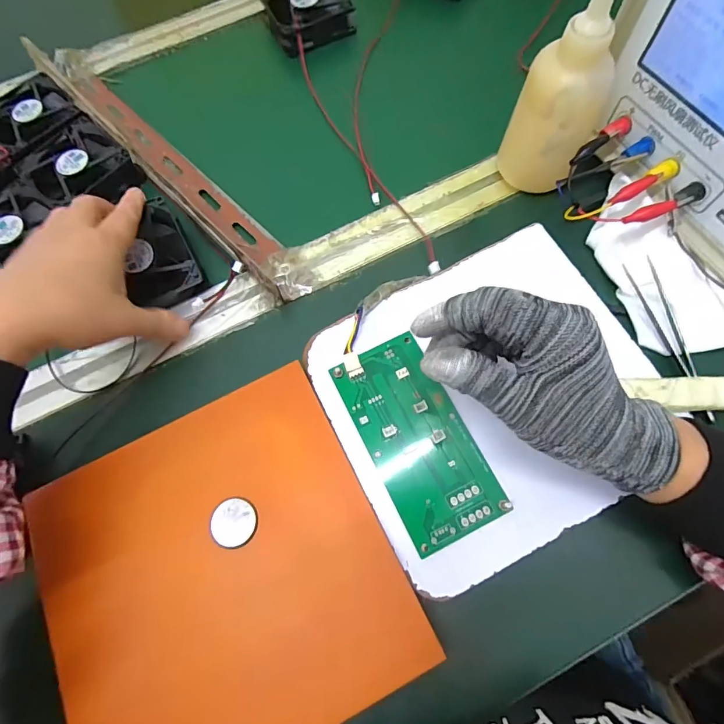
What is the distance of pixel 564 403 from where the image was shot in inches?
8.33

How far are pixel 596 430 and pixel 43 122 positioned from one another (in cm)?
52.7

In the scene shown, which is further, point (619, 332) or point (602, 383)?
point (619, 332)

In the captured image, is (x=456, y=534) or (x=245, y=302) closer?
(x=456, y=534)

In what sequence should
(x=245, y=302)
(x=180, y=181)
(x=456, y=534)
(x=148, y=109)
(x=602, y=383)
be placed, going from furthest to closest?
1. (x=148, y=109)
2. (x=180, y=181)
3. (x=245, y=302)
4. (x=456, y=534)
5. (x=602, y=383)

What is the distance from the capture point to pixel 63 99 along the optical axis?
42.8cm

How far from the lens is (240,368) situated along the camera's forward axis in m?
0.40

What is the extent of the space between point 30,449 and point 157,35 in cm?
44.8

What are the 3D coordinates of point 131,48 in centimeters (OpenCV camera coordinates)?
(-24.8, -33.8, 46.0)

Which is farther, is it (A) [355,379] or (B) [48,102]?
(B) [48,102]

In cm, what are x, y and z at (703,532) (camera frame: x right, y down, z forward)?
(20.0, 10.0, 25.0)

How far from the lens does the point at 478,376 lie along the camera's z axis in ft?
0.75

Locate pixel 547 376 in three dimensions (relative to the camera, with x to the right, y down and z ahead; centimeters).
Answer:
(9.3, 0.7, 21.4)

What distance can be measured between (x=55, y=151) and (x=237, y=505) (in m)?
0.36

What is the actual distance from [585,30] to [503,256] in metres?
0.14

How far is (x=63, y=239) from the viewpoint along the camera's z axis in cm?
26.3

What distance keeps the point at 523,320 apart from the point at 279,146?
15.96 inches

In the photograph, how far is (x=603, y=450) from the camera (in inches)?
8.65

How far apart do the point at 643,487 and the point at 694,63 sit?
0.872 ft

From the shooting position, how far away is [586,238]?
0.34 meters

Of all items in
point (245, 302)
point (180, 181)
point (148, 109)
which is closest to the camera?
point (245, 302)

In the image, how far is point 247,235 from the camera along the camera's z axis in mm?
366

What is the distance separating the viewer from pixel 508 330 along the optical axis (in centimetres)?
21.5
